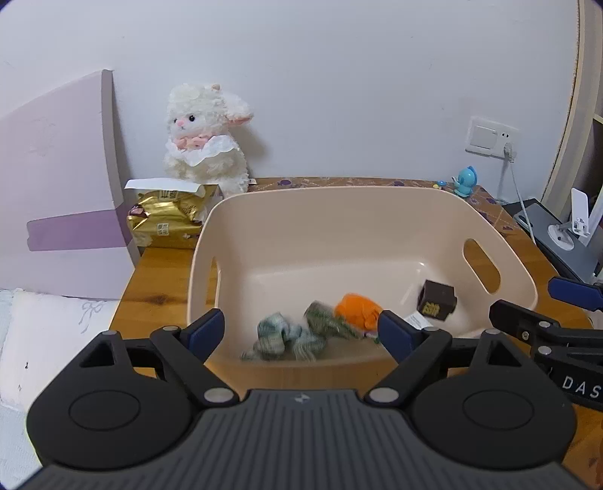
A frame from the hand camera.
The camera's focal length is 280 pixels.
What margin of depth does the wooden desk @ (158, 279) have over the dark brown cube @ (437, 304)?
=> 6.1 cm
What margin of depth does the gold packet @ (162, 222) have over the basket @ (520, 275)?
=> 17.0 cm
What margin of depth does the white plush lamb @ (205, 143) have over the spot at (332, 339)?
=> 13.8 cm
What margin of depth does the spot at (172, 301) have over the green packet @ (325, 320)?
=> 5.7 cm
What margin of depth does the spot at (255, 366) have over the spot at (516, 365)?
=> 8.2 cm
